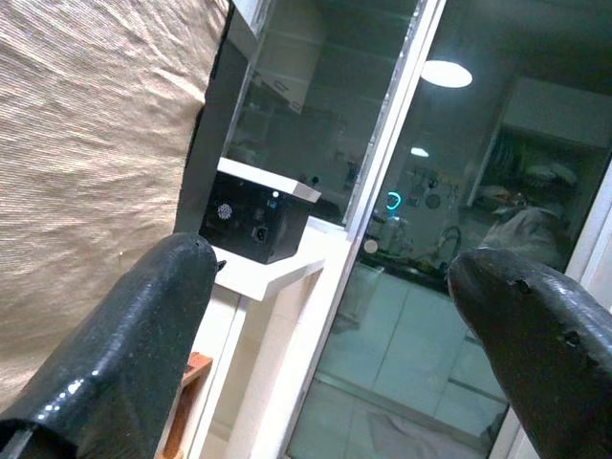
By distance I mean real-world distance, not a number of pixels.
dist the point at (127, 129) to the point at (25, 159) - 8.5 centimeters
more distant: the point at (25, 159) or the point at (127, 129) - the point at (127, 129)
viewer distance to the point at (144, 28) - 29.1 centimeters
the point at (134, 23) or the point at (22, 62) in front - the point at (22, 62)
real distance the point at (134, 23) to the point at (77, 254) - 18.0 centimeters
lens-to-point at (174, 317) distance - 7.2 centimeters
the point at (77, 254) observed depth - 29.6 centimeters
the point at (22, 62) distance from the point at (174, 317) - 22.6 centimeters
